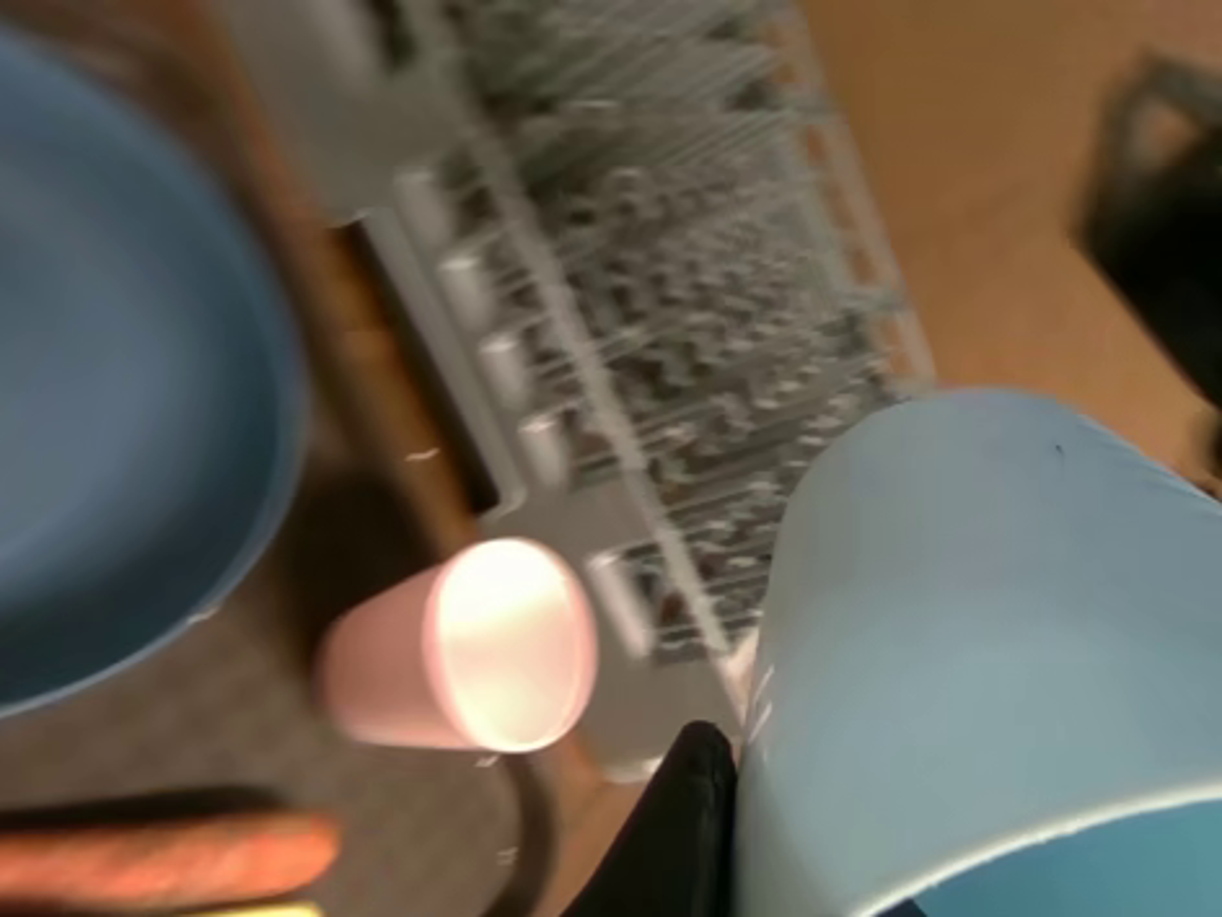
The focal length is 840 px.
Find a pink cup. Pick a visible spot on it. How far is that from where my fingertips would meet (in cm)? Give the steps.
Where the fingertips would meet: pixel (722, 766), depth: about 9.5 cm
Pink cup: pixel (462, 656), depth: about 28.7 cm
Forward = object depth - fingertip depth = 28.7 - 9.5 = 19.2 cm
Right of the fingertips: about -9.1 cm
Down from the fingertips: about 3.1 cm
Straight-line distance = sqrt(forward^2 + right^2 + down^2) = sqrt(19.2^2 + (-9.1)^2 + 3.1^2) = 21.5 cm
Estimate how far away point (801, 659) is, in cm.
7.6
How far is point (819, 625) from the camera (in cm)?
7.9
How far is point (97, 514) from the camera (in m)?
0.28
